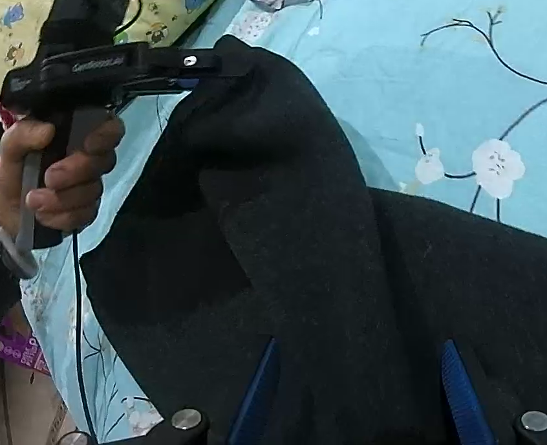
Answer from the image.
The range from the camera to the black pants at [429, 307] is 13.2 cm.
In the comparison between the spot at pixel [41, 183] and the spot at pixel [366, 195], the closer to the camera is the spot at pixel [366, 195].
The segment joining the spot at pixel [46, 197] and the black pants at [429, 307] has a length of 21.7 cm.
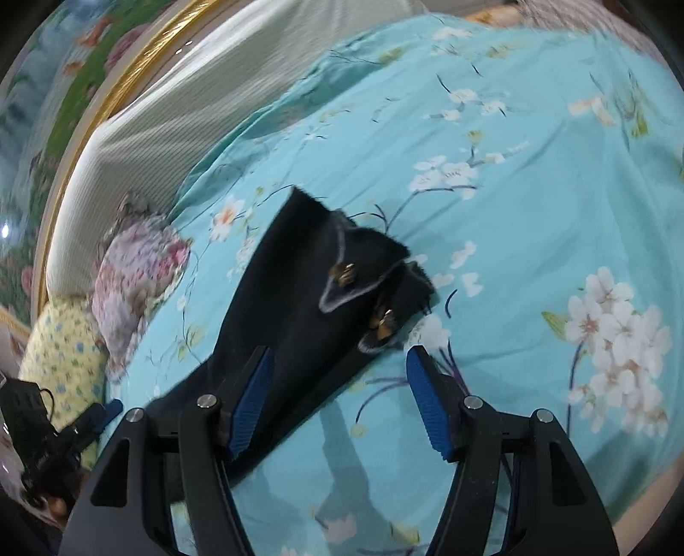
The range from the camera to the spot at pixel [458, 390] is 7.9 cm.
In the comparison between the spot at pixel [462, 99] and the spot at pixel [464, 418], the closer to the camera is the spot at pixel [464, 418].
The segment joining the spot at pixel [322, 321] and the turquoise floral bedsheet at [535, 205] has a length of 14.0 cm.
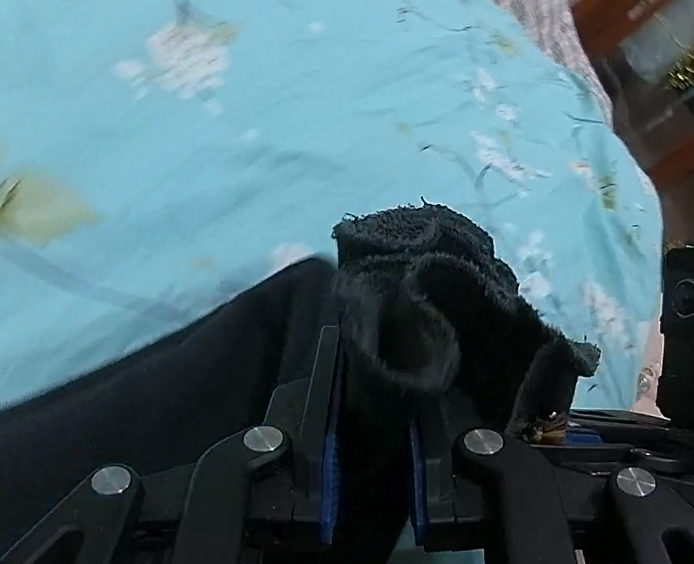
The range from the camera to the pants at [60, 441] is 13.1 cm.
In the comparison between the spot at pixel [127, 57] and the spot at pixel [678, 277], the closer to the camera is the spot at pixel [678, 277].
The segment joining the pants at [60, 441] and the spot at pixel [22, 137] has a length of 12.4 cm.
